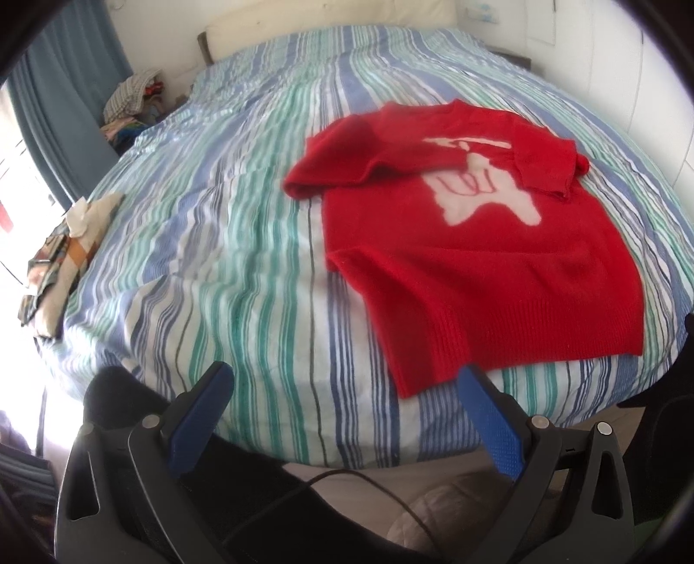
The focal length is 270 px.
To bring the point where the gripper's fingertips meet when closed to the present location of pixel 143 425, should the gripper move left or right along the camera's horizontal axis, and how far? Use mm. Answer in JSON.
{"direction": "left", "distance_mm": 61}

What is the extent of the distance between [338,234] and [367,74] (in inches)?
27.49

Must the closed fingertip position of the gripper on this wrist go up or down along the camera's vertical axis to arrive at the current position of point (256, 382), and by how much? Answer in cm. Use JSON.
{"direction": "down", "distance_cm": 3.4}

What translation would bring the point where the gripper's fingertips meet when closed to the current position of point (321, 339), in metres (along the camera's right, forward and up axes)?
(-0.015, 0.051, 0.000)

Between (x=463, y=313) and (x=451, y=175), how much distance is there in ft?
0.612

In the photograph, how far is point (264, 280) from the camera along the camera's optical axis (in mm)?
225

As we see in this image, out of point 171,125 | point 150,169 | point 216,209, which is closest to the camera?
point 216,209

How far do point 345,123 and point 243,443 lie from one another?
33.4cm

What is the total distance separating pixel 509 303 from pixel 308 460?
18.7 centimetres

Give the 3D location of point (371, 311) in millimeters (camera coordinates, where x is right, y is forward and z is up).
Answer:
(18, 174, -15)

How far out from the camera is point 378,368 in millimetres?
167

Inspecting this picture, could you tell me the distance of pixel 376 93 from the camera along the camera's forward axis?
0.460m

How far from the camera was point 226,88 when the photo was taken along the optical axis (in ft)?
3.149

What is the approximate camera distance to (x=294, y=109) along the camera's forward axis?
1.603ft

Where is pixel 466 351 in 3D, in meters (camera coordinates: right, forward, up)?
(0.078, 0.156, -0.040)

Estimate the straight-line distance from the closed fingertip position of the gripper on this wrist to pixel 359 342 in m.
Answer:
0.047

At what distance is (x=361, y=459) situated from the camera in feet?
0.555

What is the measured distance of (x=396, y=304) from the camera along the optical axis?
0.571 ft

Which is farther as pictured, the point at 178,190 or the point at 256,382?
the point at 178,190

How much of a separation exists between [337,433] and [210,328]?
0.126 meters

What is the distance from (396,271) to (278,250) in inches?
4.76

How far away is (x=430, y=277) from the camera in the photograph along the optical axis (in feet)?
0.582

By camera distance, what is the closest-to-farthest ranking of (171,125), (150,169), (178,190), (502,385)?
(502,385) < (178,190) < (150,169) < (171,125)

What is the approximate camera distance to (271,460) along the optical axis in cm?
17.0

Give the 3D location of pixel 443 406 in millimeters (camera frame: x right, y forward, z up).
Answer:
(67, 159, -79)

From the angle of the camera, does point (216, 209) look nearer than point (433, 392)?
No

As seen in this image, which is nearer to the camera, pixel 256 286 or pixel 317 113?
pixel 256 286
